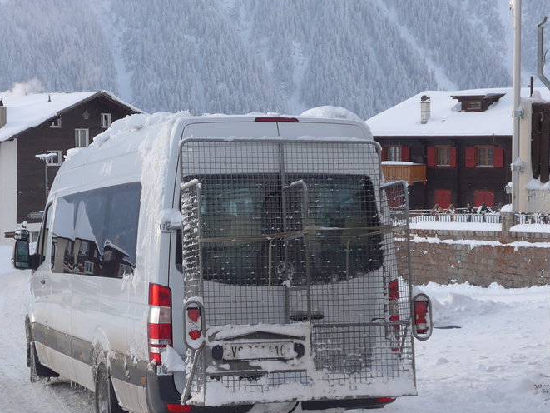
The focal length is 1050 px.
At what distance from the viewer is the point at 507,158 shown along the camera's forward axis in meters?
59.6

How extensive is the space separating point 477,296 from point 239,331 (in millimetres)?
19595

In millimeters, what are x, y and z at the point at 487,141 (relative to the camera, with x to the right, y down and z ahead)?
(12322, -3788, 61439)

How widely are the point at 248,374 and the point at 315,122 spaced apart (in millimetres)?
2166

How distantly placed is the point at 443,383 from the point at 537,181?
269 centimetres

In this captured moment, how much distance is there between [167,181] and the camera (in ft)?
27.2

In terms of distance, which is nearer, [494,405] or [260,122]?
[260,122]

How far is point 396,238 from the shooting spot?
28.6ft

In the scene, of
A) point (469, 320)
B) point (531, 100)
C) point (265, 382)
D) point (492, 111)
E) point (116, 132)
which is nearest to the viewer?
point (265, 382)

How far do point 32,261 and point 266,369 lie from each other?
5749 millimetres

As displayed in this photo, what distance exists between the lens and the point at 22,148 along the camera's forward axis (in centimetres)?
6854

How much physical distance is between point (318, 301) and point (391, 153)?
187 feet

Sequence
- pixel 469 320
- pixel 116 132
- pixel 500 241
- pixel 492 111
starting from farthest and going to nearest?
1. pixel 492 111
2. pixel 500 241
3. pixel 469 320
4. pixel 116 132

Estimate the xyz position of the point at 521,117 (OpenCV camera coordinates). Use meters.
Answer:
(2.97, -1.07, 12.76)

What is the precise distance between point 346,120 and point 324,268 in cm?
136

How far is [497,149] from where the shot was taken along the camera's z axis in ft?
201

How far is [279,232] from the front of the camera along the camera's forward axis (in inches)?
328

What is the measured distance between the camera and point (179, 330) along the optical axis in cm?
817

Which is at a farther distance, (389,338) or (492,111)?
(492,111)

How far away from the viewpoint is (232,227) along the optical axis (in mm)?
8242

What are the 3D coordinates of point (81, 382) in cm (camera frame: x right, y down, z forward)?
(-196, 178, 1050)

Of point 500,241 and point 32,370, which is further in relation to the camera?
point 500,241

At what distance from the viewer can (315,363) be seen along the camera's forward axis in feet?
26.7
